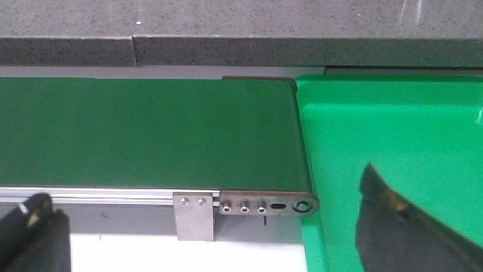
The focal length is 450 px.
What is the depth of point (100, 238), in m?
0.424
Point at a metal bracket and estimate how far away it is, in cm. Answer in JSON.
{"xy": [194, 207], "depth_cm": 38.5}
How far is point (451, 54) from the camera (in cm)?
50.2
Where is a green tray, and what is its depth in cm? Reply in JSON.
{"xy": [426, 130], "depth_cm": 51.7}
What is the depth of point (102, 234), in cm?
42.8
